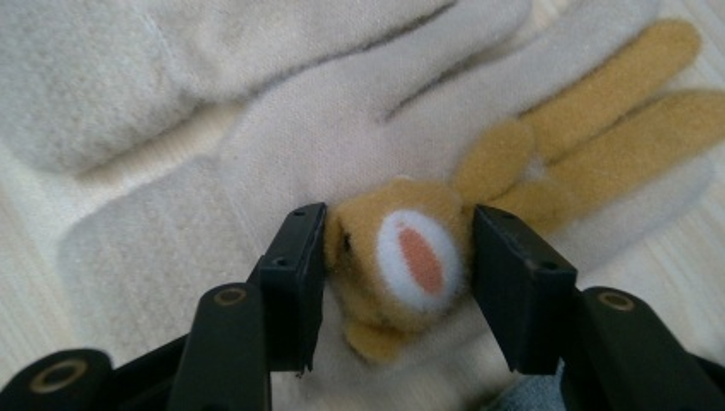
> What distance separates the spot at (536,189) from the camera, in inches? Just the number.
3.5
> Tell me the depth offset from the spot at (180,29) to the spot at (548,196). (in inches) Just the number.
-0.9
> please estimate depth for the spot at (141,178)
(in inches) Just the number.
4.7
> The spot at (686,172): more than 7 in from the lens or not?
No.
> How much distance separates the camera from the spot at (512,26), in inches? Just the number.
4.6
